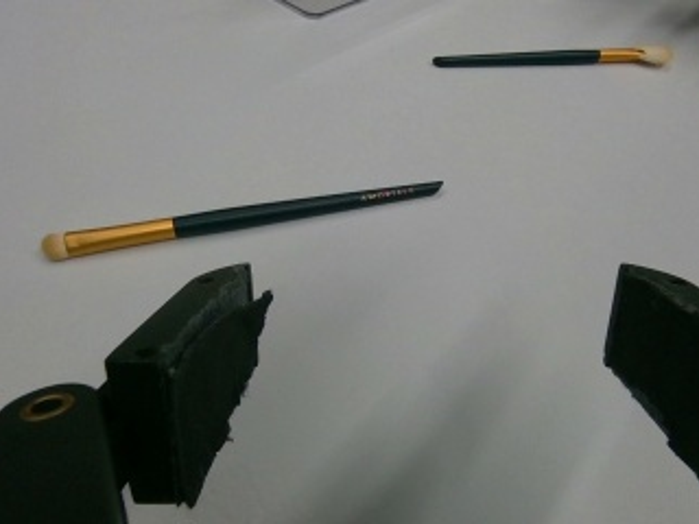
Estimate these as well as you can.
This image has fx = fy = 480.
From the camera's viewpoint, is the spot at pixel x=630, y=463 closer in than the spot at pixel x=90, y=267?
yes
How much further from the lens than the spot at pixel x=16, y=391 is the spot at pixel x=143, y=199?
~5.0 centimetres
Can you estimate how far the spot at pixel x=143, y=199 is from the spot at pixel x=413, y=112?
~13.3 centimetres
